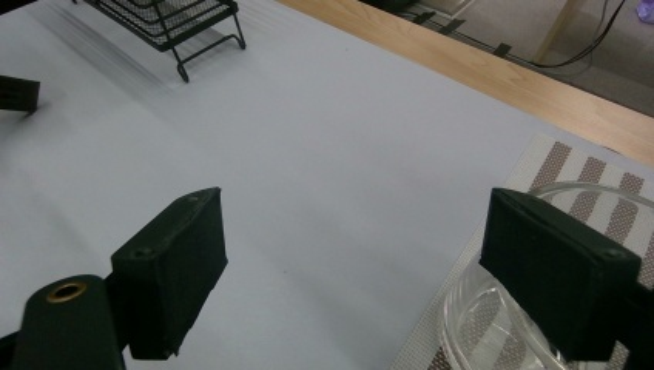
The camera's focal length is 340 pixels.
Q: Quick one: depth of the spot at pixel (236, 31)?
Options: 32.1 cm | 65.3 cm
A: 32.1 cm
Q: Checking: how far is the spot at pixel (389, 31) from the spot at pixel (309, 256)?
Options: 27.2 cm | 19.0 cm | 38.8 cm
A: 27.2 cm
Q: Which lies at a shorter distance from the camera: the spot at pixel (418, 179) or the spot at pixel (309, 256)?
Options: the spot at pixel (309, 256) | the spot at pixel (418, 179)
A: the spot at pixel (309, 256)
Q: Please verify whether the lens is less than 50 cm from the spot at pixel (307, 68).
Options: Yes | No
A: Yes
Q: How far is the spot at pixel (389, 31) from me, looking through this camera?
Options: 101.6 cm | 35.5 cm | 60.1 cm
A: 35.5 cm
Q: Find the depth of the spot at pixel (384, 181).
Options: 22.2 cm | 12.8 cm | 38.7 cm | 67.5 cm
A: 22.2 cm
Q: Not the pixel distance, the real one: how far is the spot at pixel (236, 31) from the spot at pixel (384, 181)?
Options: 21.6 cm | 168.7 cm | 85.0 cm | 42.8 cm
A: 21.6 cm
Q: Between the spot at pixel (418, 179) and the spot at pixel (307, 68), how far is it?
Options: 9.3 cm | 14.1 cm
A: 14.1 cm
